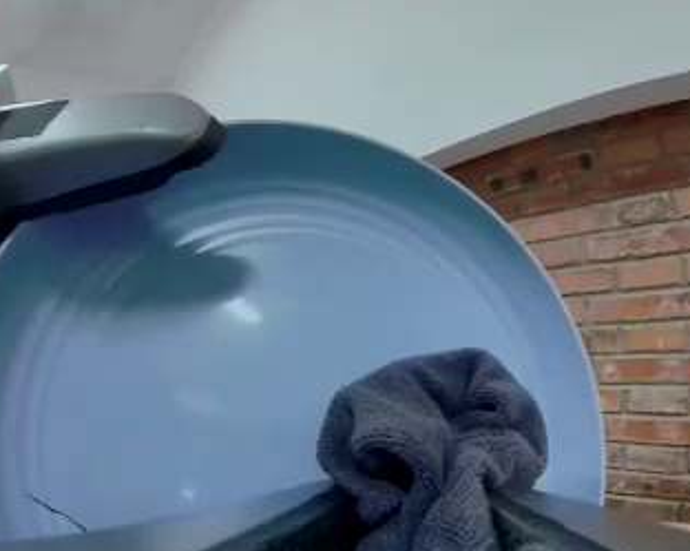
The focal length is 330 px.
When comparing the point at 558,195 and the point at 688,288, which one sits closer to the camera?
the point at 688,288

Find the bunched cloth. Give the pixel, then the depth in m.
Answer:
(441, 487), 0.080 m

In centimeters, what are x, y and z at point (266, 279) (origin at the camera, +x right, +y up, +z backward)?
(-3.7, -0.2, -15.7)

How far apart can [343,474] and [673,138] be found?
0.744 meters

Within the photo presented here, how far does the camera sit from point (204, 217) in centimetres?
15.0

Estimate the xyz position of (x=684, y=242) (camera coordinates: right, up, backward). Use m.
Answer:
(0.583, 0.076, -0.405)

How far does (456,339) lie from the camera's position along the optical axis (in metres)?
0.158

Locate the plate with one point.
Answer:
(208, 344)

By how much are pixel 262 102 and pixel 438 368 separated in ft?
4.549

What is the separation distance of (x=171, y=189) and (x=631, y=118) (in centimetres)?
74.7

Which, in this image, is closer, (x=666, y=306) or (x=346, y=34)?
(x=666, y=306)

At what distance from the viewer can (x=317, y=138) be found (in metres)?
0.142

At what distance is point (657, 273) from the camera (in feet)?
1.447

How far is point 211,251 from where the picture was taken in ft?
0.498

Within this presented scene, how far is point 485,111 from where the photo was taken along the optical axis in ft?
1.947

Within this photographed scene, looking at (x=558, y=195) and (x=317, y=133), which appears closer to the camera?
(x=317, y=133)

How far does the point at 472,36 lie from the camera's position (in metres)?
0.607

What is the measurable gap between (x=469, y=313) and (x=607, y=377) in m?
0.585

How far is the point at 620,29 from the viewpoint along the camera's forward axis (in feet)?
1.269
